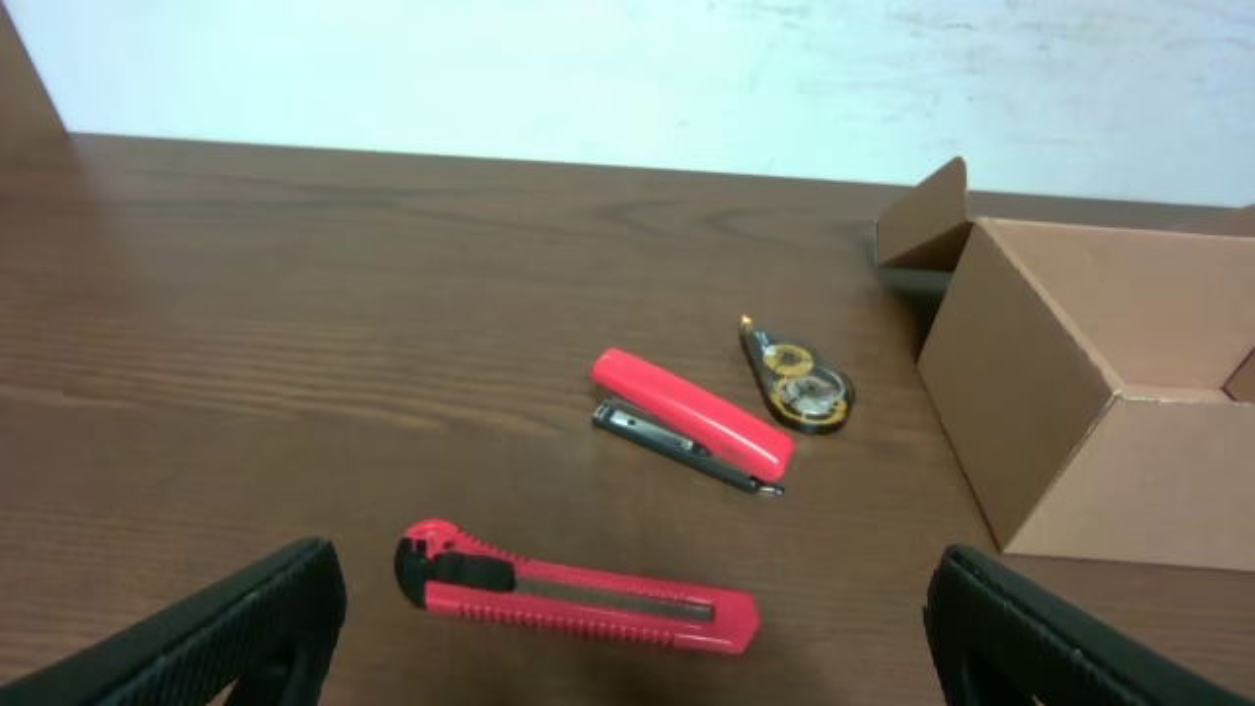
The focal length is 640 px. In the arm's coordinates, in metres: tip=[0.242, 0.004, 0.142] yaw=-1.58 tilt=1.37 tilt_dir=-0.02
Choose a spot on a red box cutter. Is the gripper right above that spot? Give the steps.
Red box cutter: at (463, 579)
Going straight down, the gripper lands: below the picture
Gap right in the picture: about -0.058 m
Gap up in the picture: about 0.086 m
Picture right, in the arm's axes = (cos(yaw), sin(yaw)) = (cos(-1.58), sin(-1.58)) = (-0.009, -1.000)
Picture up, in the arm's axes = (-sin(yaw), cos(yaw)) = (1.000, -0.009)
Move = gap right * picture right + gap up * picture up = -0.058 * (-0.009, -1.000) + 0.086 * (1.000, -0.009) = (0.087, 0.057) m
Goal = tip + move = (0.242, 0.004) + (0.087, 0.057) = (0.329, 0.061) m
Distance to move = sqrt(0.087^2 + 0.057^2) = 0.104 m
Lined up (within 0.02 m)? 0.104 >= 0.02, so no
